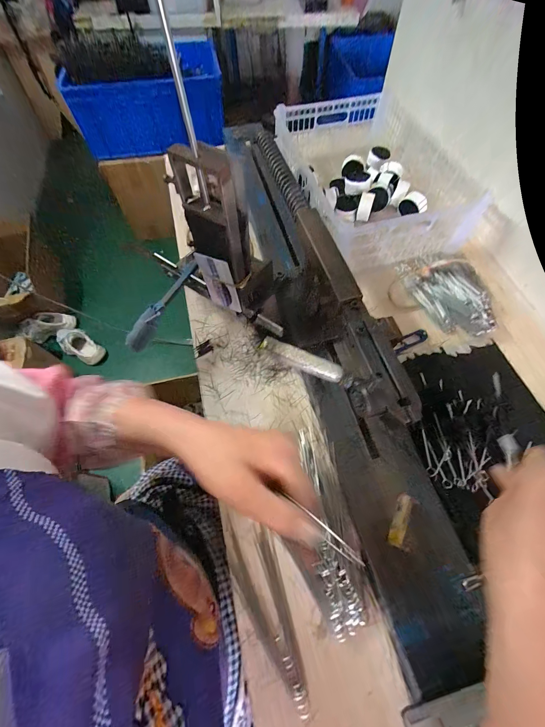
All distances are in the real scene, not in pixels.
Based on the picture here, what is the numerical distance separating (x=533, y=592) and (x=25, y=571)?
27.6 cm

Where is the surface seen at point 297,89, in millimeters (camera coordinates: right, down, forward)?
(154, -1706, 1756)

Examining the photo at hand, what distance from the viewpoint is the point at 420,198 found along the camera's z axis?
544 mm

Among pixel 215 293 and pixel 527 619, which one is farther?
pixel 215 293

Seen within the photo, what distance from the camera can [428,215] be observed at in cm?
46.0

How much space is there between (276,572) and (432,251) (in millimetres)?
584

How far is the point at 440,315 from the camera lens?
0.49m

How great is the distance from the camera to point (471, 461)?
0.36m

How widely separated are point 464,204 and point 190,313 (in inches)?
19.29

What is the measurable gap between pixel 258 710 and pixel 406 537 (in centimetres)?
22.8

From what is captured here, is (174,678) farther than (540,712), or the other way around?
(174,678)

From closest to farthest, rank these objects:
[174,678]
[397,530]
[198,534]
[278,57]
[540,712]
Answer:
1. [540,712]
2. [174,678]
3. [397,530]
4. [198,534]
5. [278,57]

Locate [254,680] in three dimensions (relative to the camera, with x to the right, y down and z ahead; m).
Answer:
(-0.019, 0.332, 0.295)

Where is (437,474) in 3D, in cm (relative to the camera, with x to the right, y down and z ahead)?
(21.5, 14.4, 36.7)

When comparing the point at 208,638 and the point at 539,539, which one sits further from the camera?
the point at 208,638

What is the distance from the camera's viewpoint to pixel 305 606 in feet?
1.06

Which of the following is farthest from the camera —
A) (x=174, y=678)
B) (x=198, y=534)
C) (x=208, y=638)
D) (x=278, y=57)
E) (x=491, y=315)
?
(x=278, y=57)

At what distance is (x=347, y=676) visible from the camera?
29.9cm

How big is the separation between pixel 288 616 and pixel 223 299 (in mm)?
402

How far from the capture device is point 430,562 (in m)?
0.31

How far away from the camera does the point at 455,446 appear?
0.37 metres

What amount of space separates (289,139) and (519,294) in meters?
0.58

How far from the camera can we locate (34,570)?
15.5 centimetres
